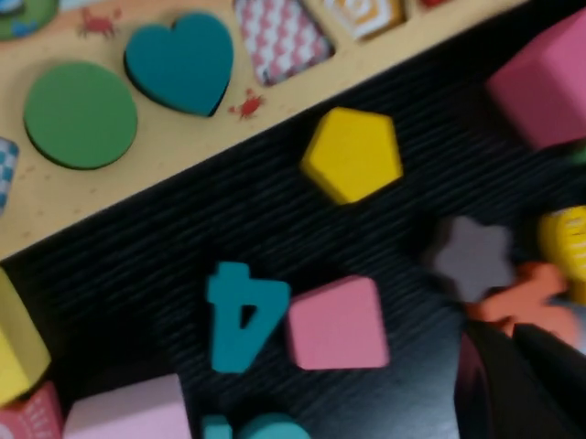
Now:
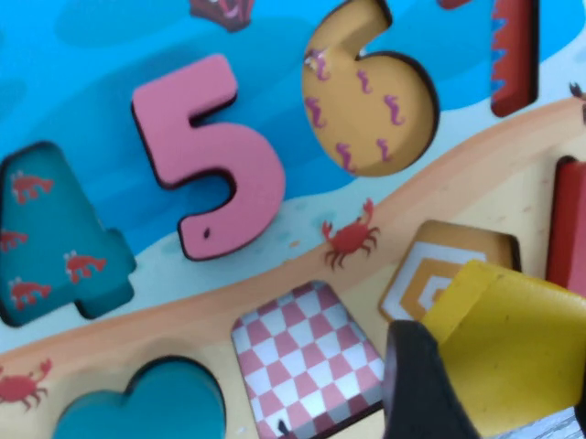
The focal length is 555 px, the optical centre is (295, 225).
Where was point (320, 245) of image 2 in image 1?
out of view
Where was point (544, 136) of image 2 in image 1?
out of view
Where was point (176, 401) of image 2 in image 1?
[203, 31]
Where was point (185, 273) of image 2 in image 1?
out of view
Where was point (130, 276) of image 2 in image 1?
out of view
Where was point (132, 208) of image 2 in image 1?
out of view
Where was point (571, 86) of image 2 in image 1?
out of view
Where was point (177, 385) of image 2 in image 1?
[203, 21]
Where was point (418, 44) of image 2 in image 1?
out of view
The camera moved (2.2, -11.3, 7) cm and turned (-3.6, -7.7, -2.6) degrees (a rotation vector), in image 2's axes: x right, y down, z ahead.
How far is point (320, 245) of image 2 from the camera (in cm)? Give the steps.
Same point in image 1: out of view, so can't triangulate
Depth by eye ≈ 12.3 cm
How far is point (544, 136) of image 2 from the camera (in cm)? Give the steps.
Same point in image 1: out of view, so can't triangulate
Depth by eye ≈ 13.1 cm
